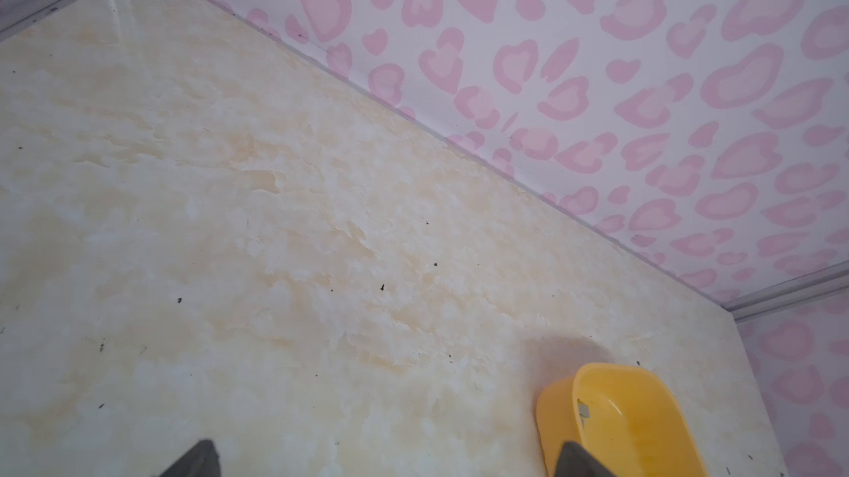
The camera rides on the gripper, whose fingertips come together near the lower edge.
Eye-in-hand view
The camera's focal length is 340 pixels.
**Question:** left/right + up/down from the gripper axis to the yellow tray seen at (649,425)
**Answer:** 12.2 inches right; 9.6 inches down

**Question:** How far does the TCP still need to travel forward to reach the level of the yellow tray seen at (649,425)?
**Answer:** 8.3 inches

